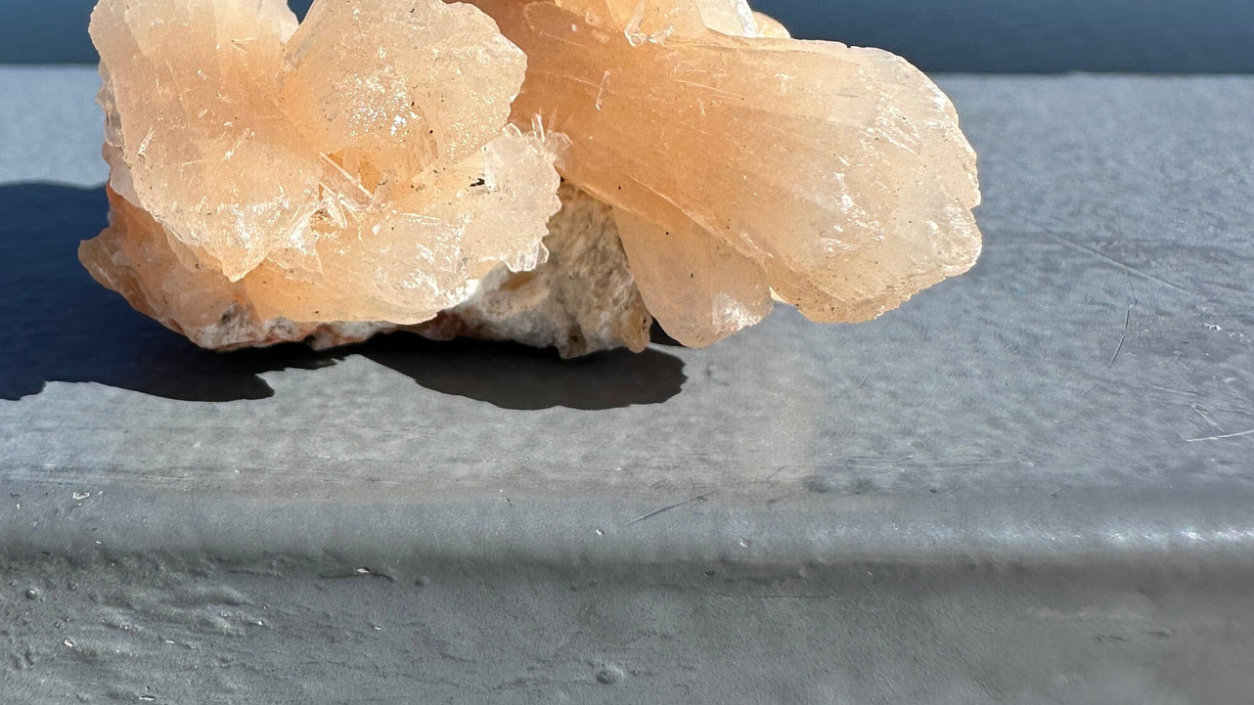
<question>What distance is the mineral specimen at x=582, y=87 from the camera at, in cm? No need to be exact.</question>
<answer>17 cm</answer>
